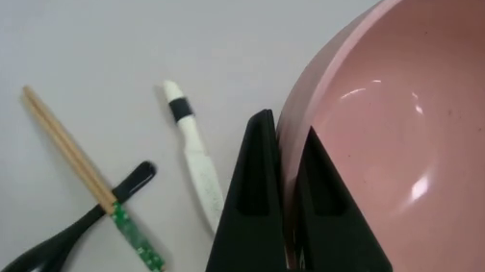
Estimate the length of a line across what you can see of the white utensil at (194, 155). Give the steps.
Actual size ≈ 2.6 cm
Opposite edges: (185, 159), (207, 152)
Size in pixels = √((207 − 185)² + (159 − 152)²) = 23 px
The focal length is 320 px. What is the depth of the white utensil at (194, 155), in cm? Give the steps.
Depth = focal length × actual size / size in pixels = 320 × 2.6 / 23 = 36.2 cm
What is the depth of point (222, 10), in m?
0.500
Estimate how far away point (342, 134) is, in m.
0.158
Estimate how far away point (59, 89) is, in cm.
34.7
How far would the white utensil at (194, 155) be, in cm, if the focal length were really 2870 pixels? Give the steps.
Depth = focal length × actual size / size in pixels = 2870 × 2.6 / 23 = 324.4 cm
